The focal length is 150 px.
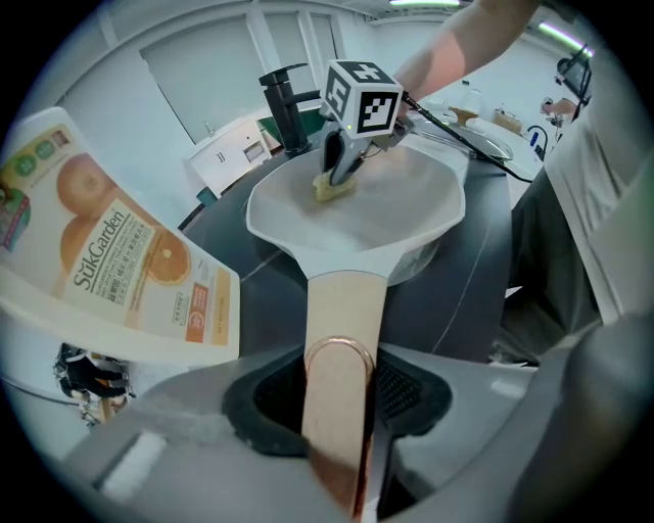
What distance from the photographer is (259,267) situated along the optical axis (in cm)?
17.4

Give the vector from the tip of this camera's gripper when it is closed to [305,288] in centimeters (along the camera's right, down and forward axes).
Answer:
(-3.4, -3.2, 4.0)

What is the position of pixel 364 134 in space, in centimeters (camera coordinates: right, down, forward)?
(3.8, -15.2, 14.3)

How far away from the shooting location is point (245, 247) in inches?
7.64

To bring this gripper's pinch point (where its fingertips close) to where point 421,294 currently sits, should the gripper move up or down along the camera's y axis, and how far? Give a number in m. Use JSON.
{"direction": "up", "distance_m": 0.027}

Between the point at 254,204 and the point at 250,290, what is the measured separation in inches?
4.95

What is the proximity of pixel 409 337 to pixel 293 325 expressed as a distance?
0.337 feet

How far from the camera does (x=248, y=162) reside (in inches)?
70.21

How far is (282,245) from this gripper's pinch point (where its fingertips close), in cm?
9.5

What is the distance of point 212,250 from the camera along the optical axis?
0.209 m

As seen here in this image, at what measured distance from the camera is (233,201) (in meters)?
0.264

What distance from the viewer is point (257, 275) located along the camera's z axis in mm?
168

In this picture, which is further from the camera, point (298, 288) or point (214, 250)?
point (214, 250)

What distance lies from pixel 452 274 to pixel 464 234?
0.203ft

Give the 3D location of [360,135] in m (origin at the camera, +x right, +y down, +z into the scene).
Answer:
(0.033, -0.150, 0.143)

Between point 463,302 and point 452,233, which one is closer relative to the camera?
point 463,302

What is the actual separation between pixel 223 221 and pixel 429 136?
495 millimetres

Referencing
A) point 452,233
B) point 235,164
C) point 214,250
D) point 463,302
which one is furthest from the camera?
point 235,164

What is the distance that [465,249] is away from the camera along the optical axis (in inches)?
5.59

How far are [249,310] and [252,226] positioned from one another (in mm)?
95

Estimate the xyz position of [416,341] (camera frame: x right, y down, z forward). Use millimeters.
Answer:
(73, 64, 115)

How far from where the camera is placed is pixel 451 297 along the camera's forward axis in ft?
0.408

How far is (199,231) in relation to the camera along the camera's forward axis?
0.807 ft

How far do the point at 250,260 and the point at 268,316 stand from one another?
0.078 m

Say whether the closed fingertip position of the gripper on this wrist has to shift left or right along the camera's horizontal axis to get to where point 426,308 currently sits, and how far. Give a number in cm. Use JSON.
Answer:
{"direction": "right", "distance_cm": 7.9}

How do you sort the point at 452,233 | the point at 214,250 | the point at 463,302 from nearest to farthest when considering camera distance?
the point at 463,302 → the point at 452,233 → the point at 214,250

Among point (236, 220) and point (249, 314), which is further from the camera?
point (236, 220)
